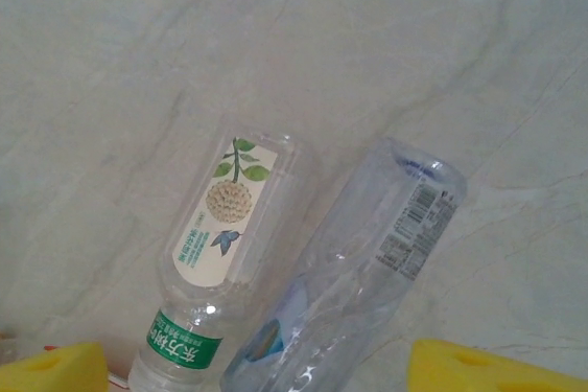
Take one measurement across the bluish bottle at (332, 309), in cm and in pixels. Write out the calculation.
Physical size: about 5.2 cm
Opposite edges: (290, 282), (375, 336)
Apparent size = sqrt((375 - 290)^2 + (336 - 282)^2) = 101 px
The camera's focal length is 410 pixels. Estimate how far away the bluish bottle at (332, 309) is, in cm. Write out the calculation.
Depth = focal length * physical size / apparent size = 410 * 5.2 / 101 = 21.1 cm
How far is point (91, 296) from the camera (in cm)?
29.2
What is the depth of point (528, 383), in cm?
6.9
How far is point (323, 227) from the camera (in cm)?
22.4
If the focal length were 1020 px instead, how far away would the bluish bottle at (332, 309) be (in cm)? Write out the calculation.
Depth = focal length * physical size / apparent size = 1020 * 5.2 / 101 = 52.5 cm
